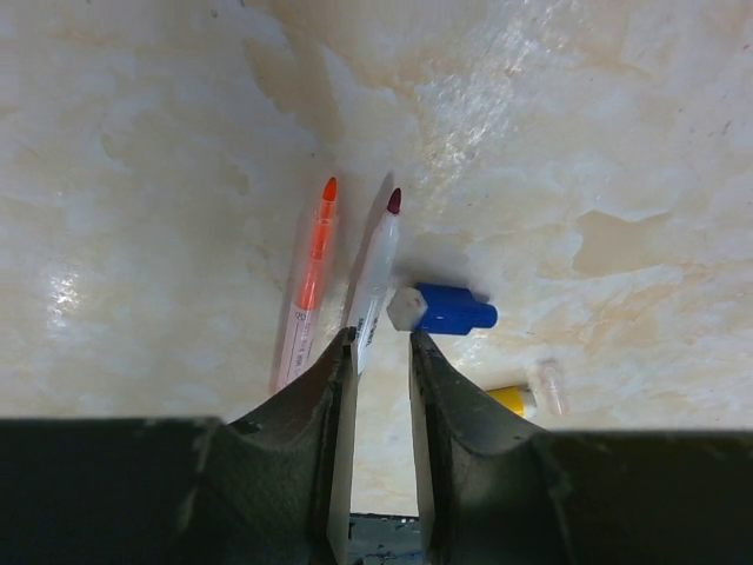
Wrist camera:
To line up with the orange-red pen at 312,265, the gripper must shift left.
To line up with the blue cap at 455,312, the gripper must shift right.
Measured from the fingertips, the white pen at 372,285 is 1.9 centimeters away.
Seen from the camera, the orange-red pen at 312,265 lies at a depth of 14.3 centimeters.
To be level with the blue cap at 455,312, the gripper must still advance 0.8 centimeters.
